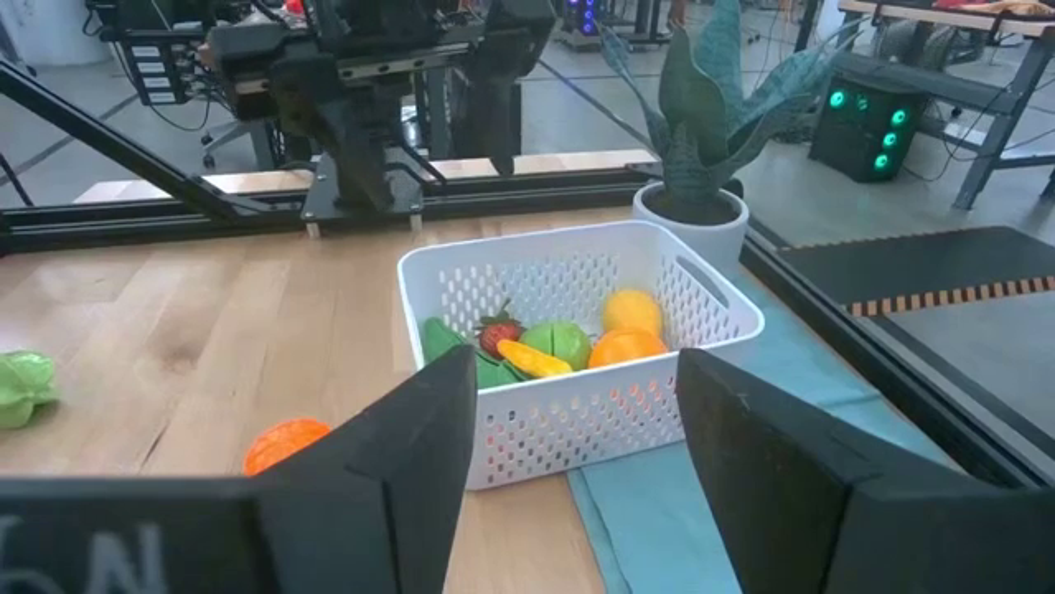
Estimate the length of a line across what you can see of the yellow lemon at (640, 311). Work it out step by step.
Actual size ~ 4.3 cm
Edges: (603, 308), (662, 314)
Size in the image = sqrt((662 - 603)**2 + (314 - 308)**2) = 59 px
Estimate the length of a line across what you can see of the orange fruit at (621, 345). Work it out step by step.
Actual size ~ 4.2 cm
Edges: (592, 352), (657, 338)
Size in the image = sqrt((657 - 592)**2 + (352 - 338)**2) = 66 px
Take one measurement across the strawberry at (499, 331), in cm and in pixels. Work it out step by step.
Actual size ~ 3.0 cm
Edges: (481, 345), (516, 320)
Size in the image = sqrt((516 - 481)**2 + (345 - 320)**2) = 43 px
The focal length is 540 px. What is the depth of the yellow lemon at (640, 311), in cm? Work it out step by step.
Distance = focal length * actual size / size in the image = 540 * 4.3 / 59 = 39.4 cm
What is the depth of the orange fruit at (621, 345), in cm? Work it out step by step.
Distance = focal length * actual size / size in the image = 540 * 4.2 / 66 = 34.4 cm
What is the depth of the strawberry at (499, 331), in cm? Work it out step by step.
Distance = focal length * actual size / size in the image = 540 * 3.0 / 43 = 37.7 cm
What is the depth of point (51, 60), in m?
3.670
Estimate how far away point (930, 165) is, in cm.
309.5
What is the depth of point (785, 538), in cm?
7.1
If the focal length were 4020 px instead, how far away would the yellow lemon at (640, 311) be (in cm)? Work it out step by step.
Distance = focal length * actual size / size in the image = 4020 * 4.3 / 59 = 293.0 cm
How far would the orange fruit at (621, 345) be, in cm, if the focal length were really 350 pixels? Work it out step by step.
Distance = focal length * actual size / size in the image = 350 * 4.2 / 66 = 22.3 cm
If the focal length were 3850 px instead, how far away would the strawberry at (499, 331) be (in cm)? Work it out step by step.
Distance = focal length * actual size / size in the image = 3850 * 3.0 / 43 = 268.6 cm
